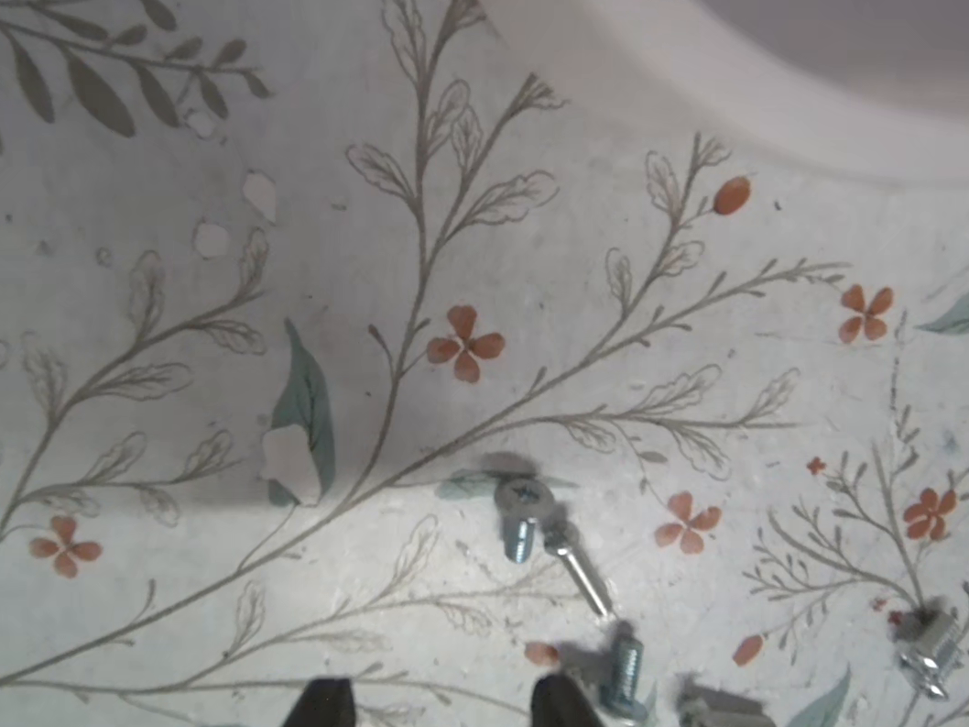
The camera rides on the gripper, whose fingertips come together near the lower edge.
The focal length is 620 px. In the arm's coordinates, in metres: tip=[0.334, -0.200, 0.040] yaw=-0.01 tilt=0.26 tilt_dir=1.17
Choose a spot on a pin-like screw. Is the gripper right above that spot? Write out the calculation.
Pin-like screw: at (931, 649)
Going straight down, the gripper lands at: (440, 574)
Gap right in the picture: about 0.116 m
Gap up in the picture: about -0.025 m
Picture right, in the arm's axes = (cos(yaw), sin(yaw)) = (cos(-0.01), sin(-0.01)) = (1.000, -0.010)
Picture up, in the arm's axes = (-sin(yaw), cos(yaw)) = (0.010, 1.000)
Move = gap right * picture right + gap up * picture up = 0.116 * (1.000, -0.010) + (-0.025) * (0.010, 1.000) = (0.116, -0.026) m
Target = tip + move = (0.334, -0.200) + (0.116, -0.026) = (0.450, -0.226) m
Length of the move = sqrt(0.116^2 + (-0.026)^2) = 0.119 m
Lined up (within 0.02 m)? 0.119 >= 0.02, so no
